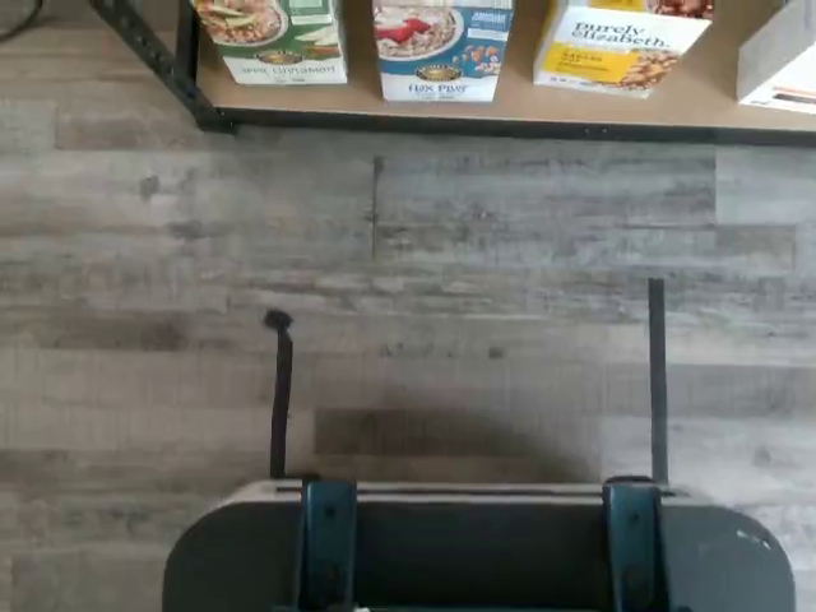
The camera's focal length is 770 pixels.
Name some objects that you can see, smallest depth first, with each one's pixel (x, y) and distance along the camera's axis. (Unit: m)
- yellow white granola box: [626, 47]; 0.752 m
- blue oatmeal box: [429, 50]; 0.756 m
- green oatmeal box: [262, 42]; 0.767 m
- white box: [778, 64]; 0.787 m

